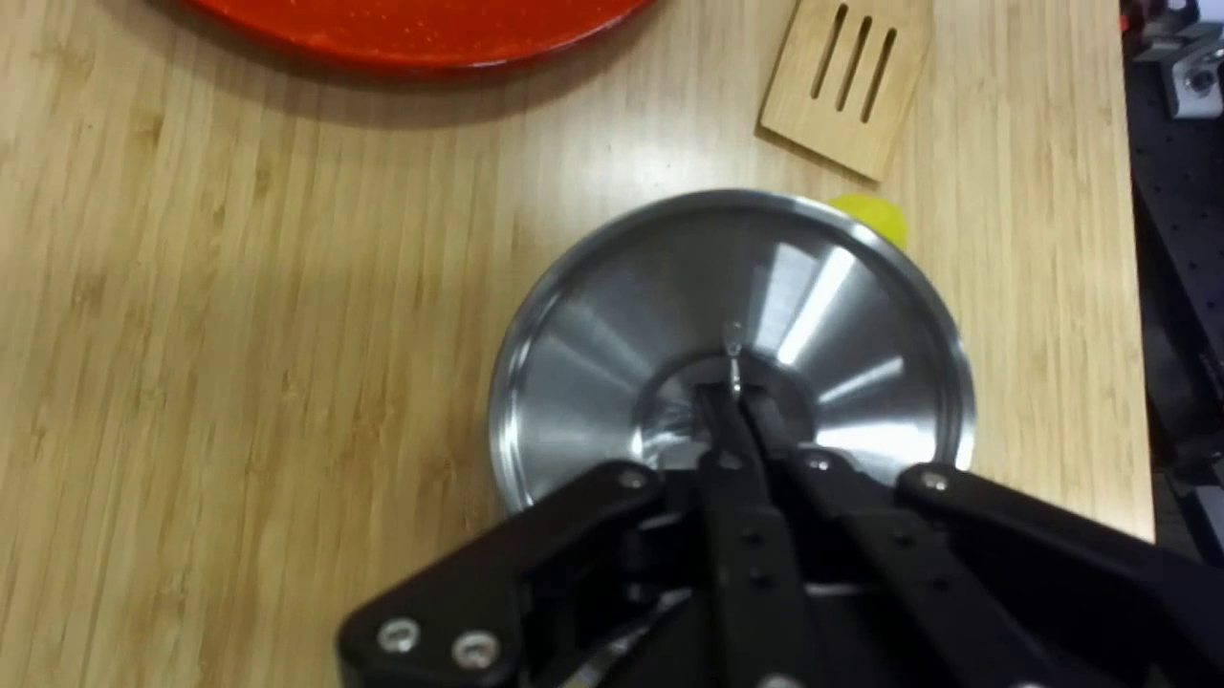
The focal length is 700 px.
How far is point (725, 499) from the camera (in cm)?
11.0
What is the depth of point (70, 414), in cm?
22.3
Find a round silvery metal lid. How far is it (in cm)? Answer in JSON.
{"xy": [746, 270], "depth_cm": 17.4}
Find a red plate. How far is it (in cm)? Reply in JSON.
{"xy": [409, 36], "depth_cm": 24.0}
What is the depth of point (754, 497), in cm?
11.3
